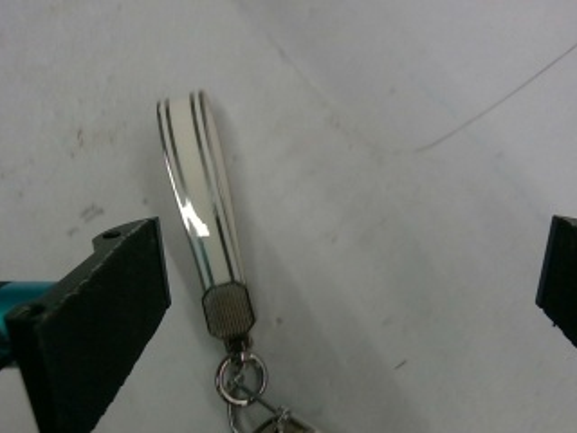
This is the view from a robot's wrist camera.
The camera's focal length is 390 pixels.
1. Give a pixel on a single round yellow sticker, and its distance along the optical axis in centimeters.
I don't see the single round yellow sticker anywhere in the frame.
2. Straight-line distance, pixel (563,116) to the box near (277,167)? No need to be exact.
The camera can't see the box from here.
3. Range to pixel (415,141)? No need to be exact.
Pixel (415,141) has a depth from the camera of 15cm.
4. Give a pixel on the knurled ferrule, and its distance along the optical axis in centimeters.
(228,313), 13cm
